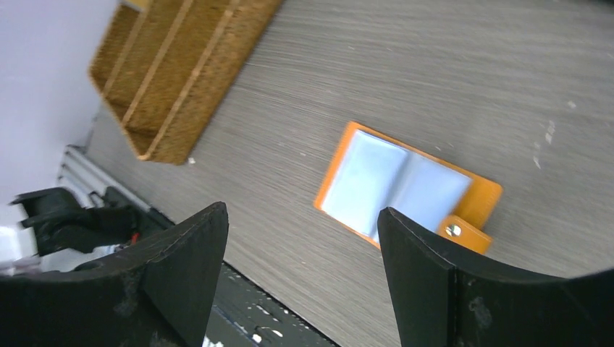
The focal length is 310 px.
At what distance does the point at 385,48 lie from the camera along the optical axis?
32.7 cm

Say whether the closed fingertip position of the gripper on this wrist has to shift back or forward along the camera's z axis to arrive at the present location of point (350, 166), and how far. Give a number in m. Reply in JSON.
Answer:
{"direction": "forward", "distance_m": 0.176}

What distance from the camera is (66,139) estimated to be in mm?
684

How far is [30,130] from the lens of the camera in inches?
24.62

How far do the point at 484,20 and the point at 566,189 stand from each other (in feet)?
0.532

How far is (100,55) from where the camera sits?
0.523m

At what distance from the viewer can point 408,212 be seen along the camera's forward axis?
0.287 meters

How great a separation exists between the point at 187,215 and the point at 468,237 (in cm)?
38.1

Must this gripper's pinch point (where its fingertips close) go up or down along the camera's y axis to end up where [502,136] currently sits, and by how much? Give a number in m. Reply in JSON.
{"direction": "up", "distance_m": 0.050}

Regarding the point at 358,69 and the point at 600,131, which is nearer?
the point at 600,131

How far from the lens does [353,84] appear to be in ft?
1.126

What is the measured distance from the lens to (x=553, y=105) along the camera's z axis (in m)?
0.251

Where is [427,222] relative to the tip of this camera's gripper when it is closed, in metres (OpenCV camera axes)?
(0.106, 0.024, 0.121)

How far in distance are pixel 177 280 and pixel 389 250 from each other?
0.261 feet

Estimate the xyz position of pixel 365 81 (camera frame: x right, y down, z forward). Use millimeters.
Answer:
(61, -101, 337)

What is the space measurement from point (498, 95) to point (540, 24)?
0.210 ft

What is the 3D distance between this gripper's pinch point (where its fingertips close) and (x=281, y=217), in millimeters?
236

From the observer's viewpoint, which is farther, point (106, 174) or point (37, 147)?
point (37, 147)

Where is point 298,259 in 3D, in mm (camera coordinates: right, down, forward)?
(-12, 98, 365)

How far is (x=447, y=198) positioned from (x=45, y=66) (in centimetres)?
75.3

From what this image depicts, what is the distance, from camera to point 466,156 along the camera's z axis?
282 millimetres

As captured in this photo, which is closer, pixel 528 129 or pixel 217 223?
pixel 217 223

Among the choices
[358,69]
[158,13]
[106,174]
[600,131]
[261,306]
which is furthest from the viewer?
[106,174]

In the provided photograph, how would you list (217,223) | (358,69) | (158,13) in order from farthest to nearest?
(158,13), (358,69), (217,223)

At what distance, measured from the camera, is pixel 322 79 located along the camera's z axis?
36.4 cm

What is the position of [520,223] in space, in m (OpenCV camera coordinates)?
(0.176, 0.040, 0.257)

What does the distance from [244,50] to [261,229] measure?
0.767 ft
